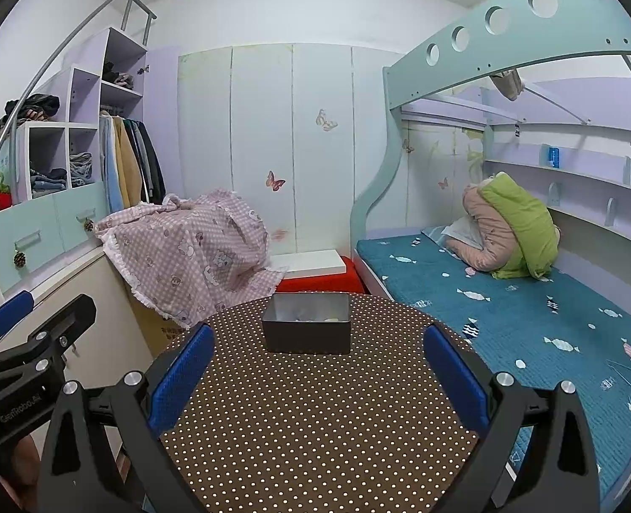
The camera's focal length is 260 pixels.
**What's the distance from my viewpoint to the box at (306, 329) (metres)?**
0.40 metres

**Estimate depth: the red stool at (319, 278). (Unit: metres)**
1.48 metres

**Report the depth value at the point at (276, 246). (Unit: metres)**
1.75 metres

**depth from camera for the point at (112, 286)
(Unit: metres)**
0.87 metres

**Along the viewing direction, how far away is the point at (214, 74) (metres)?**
1.29 metres

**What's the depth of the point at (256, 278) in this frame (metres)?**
1.44 metres

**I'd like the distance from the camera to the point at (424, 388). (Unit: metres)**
0.32 metres

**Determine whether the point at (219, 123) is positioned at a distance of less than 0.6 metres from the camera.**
No

